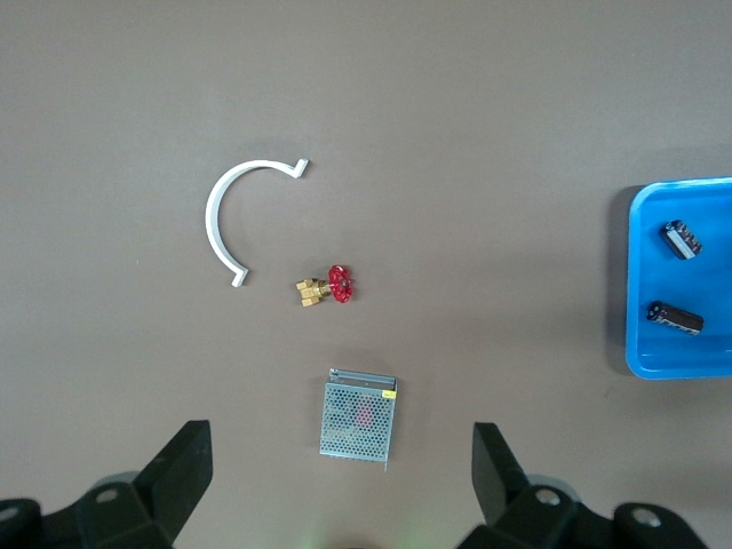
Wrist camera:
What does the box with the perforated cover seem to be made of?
Silvery metal
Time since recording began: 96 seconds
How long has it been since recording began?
It has been 96 seconds since recording began.
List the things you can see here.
White curved piece, brass valve, perforated metal box, blue tray, two dark cylinders, black gripper fingers
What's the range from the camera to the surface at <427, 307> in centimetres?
Approximately 63.0 centimetres.
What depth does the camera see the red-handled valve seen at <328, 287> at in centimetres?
Approximately 60.9 centimetres.
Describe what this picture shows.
A gripper's two black fingers reach in over a plain grey surface holding a few loose parts, with a blue tray of small dark cylinders at the right.
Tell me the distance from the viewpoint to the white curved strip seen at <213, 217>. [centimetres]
Approximately 61.0 centimetres.
